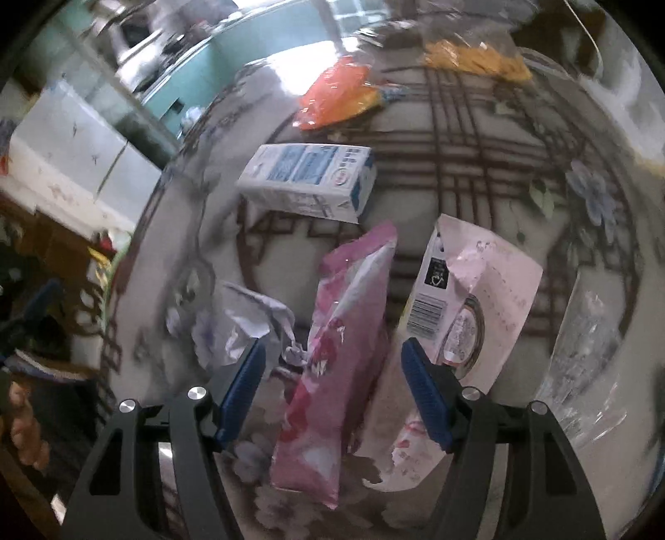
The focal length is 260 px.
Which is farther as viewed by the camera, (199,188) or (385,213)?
(199,188)

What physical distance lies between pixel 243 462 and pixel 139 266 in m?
0.284

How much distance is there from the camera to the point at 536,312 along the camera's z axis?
0.448 ft

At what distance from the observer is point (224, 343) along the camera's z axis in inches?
7.82

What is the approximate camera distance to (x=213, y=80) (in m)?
1.666

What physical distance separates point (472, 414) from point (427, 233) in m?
0.142

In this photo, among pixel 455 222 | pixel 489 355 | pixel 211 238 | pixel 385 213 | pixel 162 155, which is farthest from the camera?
pixel 162 155

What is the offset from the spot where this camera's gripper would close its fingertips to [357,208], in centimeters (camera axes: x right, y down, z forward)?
(1.6, -8.8, 5.1)

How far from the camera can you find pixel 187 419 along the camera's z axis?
0.058m

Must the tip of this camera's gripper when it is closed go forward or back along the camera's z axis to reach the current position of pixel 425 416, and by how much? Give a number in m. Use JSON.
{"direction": "back", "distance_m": 0.053}

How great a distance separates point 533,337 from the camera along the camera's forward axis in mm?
132

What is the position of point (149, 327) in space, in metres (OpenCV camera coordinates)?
(-0.213, 0.055, 0.236)

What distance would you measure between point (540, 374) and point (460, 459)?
5.22 inches

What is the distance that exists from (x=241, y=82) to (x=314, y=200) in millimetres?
461

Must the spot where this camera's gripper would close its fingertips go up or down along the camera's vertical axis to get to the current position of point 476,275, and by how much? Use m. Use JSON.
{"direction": "up", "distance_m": 0.039}

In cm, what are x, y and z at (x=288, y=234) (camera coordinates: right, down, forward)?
(-3.9, -3.9, 21.5)

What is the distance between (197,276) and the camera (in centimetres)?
23.3

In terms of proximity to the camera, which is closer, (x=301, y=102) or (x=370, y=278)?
(x=370, y=278)

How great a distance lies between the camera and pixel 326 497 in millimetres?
105

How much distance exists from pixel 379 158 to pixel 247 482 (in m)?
0.307

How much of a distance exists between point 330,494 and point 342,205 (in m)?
0.188

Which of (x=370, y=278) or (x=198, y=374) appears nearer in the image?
(x=370, y=278)

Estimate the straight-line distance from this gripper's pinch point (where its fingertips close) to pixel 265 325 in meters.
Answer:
0.041

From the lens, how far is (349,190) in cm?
16.5

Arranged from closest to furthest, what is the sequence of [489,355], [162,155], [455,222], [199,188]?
[489,355], [455,222], [199,188], [162,155]

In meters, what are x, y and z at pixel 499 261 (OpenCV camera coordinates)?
(0.094, -0.010, 0.123)

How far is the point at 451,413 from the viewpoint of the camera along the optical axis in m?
0.066
